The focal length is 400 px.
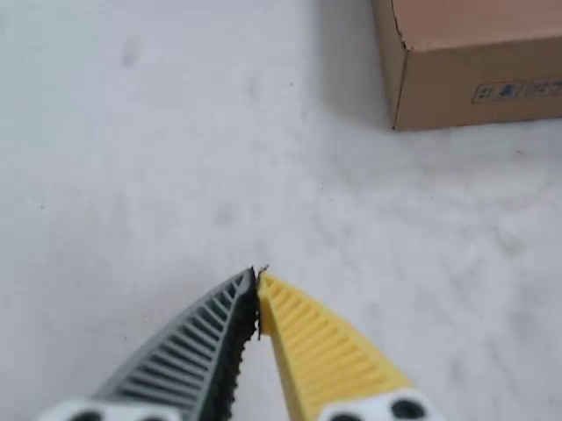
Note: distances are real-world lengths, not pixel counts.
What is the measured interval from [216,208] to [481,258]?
0.118 metres

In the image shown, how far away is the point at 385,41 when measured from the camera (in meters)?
0.197

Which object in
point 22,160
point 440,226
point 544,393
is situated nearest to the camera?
point 544,393

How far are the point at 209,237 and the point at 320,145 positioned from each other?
2.82 inches

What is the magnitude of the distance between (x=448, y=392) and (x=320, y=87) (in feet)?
0.517

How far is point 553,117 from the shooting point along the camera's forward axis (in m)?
0.179

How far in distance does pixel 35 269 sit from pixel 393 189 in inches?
6.86

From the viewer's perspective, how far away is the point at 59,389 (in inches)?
6.38

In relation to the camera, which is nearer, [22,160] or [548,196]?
[548,196]

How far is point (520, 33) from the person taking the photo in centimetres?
14.0

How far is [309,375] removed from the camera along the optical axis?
0.090 m

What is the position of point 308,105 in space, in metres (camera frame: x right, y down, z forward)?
(0.015, -0.056, 0.214)

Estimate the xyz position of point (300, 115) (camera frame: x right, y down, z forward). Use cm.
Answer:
(1.0, -5.1, 21.1)

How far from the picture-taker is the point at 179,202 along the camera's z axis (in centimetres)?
19.7

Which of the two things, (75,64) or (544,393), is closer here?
(544,393)

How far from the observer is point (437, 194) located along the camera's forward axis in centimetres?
17.8

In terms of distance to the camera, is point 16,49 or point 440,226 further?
point 16,49

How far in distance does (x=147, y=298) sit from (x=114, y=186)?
0.067 metres

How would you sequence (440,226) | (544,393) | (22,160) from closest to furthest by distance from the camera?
(544,393) → (440,226) → (22,160)

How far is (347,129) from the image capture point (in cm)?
20.2

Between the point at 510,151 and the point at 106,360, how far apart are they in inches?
7.84

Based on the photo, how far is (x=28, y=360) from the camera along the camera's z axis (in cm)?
17.0

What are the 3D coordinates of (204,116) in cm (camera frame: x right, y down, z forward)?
(-4.3, -5.3, 22.2)
